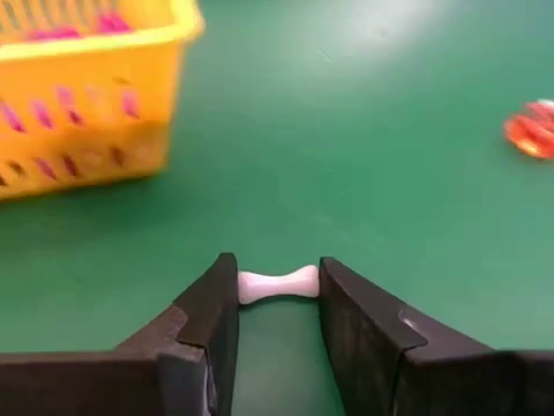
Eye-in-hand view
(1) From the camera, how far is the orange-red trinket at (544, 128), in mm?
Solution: About 162 millimetres.
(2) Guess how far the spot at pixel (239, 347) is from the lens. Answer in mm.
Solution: About 101 millimetres.
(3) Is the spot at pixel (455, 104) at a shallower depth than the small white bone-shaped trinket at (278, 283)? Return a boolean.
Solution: False
